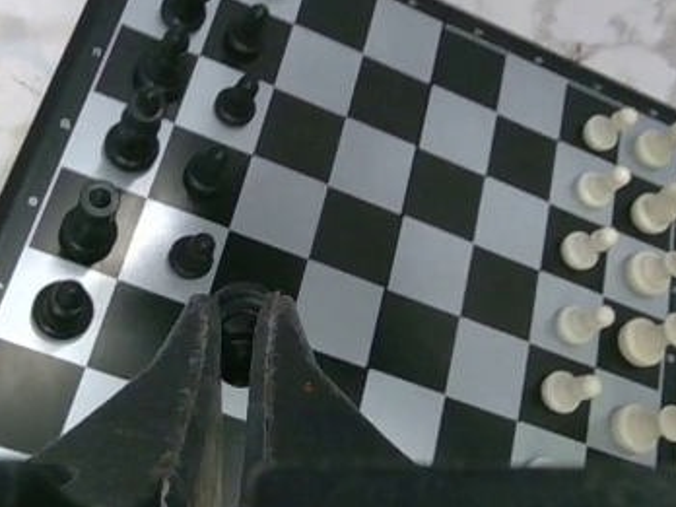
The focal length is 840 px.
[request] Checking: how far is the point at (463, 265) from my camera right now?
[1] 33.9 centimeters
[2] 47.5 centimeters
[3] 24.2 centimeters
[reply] [1]
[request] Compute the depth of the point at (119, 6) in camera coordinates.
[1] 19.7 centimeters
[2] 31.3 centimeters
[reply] [2]
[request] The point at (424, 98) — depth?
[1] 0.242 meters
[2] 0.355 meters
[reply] [2]
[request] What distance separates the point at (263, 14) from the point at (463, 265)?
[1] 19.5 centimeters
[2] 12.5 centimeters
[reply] [2]
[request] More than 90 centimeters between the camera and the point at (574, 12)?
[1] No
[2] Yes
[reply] [1]
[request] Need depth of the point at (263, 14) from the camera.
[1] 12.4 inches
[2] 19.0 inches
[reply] [1]
